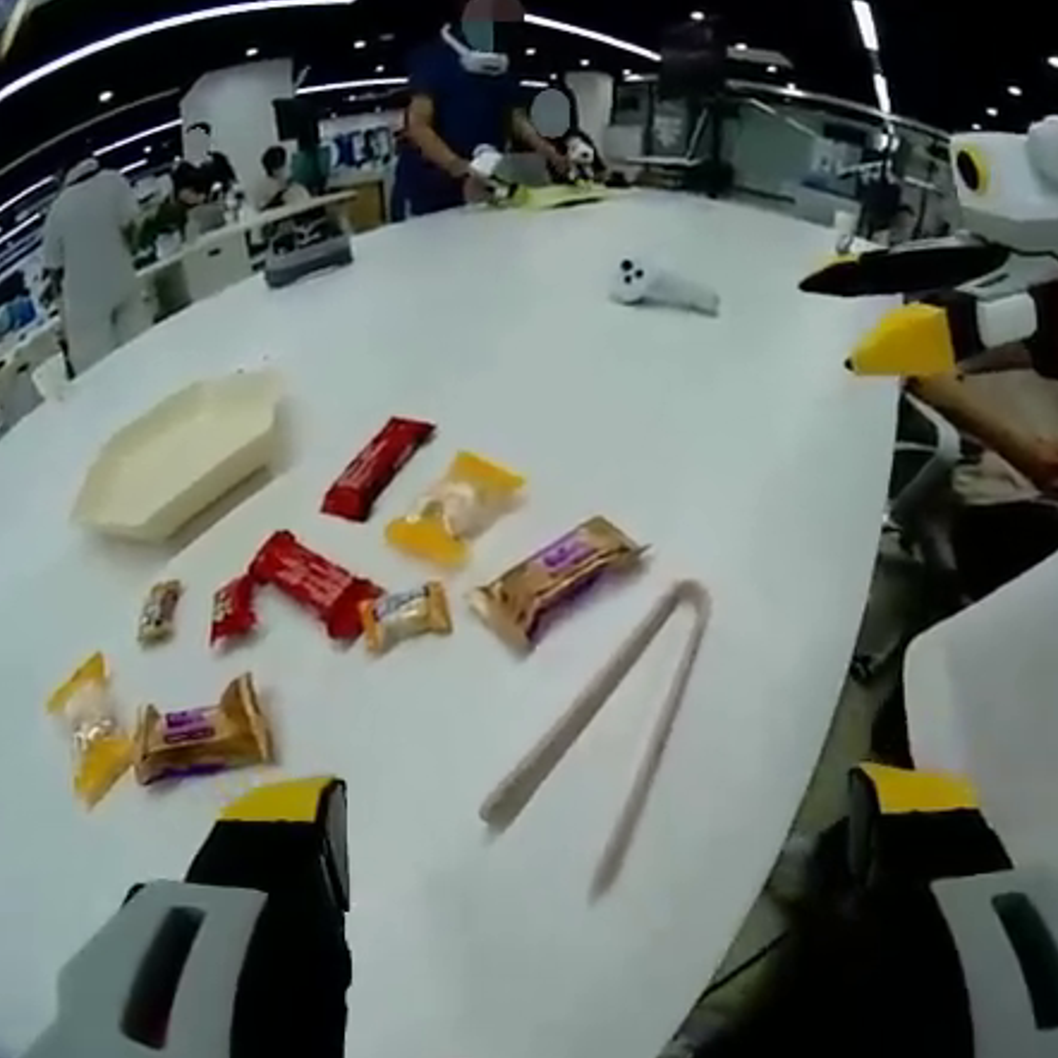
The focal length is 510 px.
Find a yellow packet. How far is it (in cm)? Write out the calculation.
Pixel: (460, 506)
Edge pixels: (432, 487), (478, 532)
Apparent span = √((478 - 432)² + (532 - 487)²) = 64 px
Physical span ≈ 3.6 cm
Distance from the camera = focal length · physical span / apparent span = 510 · 3.6 / 64 = 28.7 cm
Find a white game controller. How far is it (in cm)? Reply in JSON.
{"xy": [640, 283], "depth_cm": 52.4}
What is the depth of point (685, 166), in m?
1.543
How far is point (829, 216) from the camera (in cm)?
380.0
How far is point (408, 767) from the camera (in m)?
0.181
